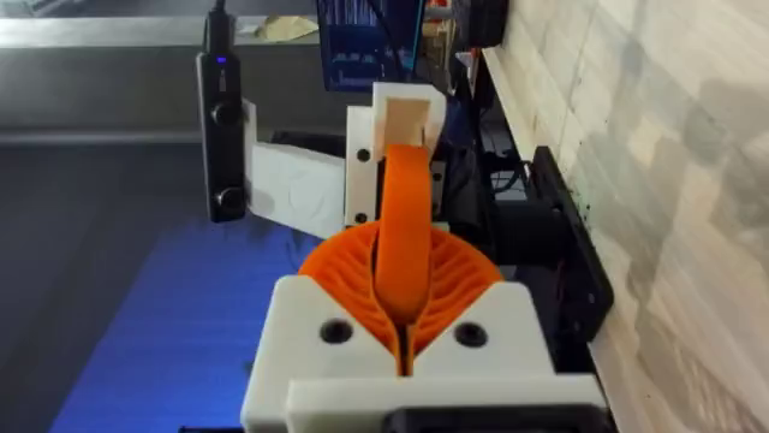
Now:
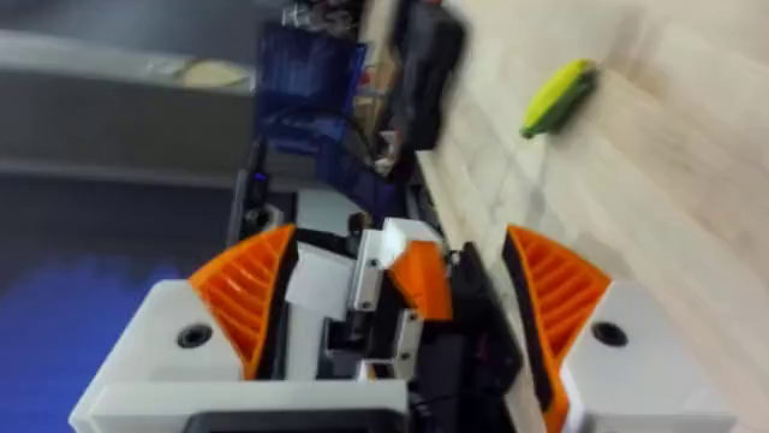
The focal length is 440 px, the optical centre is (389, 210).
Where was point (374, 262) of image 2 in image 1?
[365, 154]
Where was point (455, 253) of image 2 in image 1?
[527, 164]
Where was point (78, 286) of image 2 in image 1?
[191, 241]
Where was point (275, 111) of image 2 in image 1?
[342, 49]
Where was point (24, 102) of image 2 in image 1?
[132, 77]
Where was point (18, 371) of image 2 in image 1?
[150, 314]
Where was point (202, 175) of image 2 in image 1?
[290, 130]
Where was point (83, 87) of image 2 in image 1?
[178, 56]
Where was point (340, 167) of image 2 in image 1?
hidden
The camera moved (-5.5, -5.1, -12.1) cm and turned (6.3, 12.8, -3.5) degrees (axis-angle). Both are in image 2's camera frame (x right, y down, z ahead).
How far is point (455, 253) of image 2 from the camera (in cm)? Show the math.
In image 1: (527, 164)
Lens distortion: small
Corrected for the turn = (527, 164) rotated by (-6.3, -12.8, 3.5) degrees = (425, 219)
Shift in y = 219 - 253 = -34 px
Pixels from centre = 219 - 210 = 9 px
Depth = (focal length × move down - pixels from centre × move ahead) / shift = (440 × (-5.1) - 9 × (-12.1)) / (-34) = (-2244 - (-108.9)) / (-34) = -2135.1 / (-34) = 62.8 cm
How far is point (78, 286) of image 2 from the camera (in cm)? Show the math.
In image 1: (191, 241)
Lens distortion: small
Corrected for the turn = (191, 241) rotated by (-6.3, -12.8, 3.5) degrees = (50, 281)
Shift in x = 50 - 78 = -28 px
Pixels from centre = 50 - 389 = -339 px
Depth = (focal length × move right - pixels from centre × move ahead) / shift = (440 × (-5.5) - (-339) × (-12.1)) / (-28) = (-2420 - 4101.9) / (-28) = -6521.9 / (-28) = 232.9 cm
